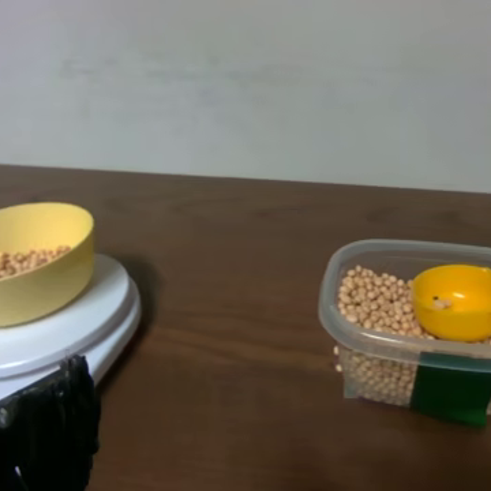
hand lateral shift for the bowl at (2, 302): left by 0.195 metres
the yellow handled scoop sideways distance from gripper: right by 0.116 metres
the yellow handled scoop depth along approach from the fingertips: 0.198 metres
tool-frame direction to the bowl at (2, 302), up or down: down
